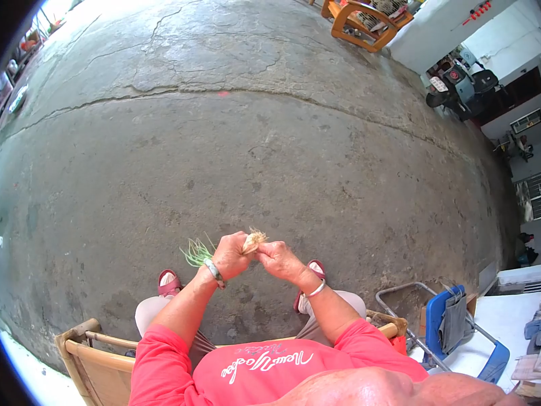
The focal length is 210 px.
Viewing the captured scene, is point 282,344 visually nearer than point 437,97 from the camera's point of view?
Yes

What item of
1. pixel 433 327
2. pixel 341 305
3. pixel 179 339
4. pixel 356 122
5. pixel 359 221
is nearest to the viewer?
pixel 179 339

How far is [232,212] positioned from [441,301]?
1.014 m

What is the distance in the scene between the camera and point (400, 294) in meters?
0.994

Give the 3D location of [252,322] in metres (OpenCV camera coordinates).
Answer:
(-0.087, 0.509, 0.789)

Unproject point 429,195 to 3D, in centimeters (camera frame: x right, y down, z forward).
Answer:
(120.0, -6.7, 125.3)

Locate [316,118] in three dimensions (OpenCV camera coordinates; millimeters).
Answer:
(265, -505, 1145)

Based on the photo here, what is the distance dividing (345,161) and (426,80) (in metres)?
2.546

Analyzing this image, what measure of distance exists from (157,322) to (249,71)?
1327mm

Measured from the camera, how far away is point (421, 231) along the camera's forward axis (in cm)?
113.3

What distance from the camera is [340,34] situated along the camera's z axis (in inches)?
60.00

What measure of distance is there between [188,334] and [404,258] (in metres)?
1.214

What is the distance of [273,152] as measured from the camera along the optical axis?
1010 millimetres

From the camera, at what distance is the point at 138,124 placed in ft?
2.825

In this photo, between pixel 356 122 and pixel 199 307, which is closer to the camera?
pixel 199 307

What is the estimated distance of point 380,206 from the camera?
3.573ft

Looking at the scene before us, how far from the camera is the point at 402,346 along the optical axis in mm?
551

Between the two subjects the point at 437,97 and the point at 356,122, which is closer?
the point at 356,122

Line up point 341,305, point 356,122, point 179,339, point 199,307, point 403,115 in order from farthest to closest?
point 403,115 > point 356,122 > point 341,305 > point 199,307 > point 179,339

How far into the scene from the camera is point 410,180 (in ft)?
3.974

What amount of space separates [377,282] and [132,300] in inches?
47.78

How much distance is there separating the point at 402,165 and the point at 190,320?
1.475m

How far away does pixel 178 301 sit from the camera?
0.329 meters
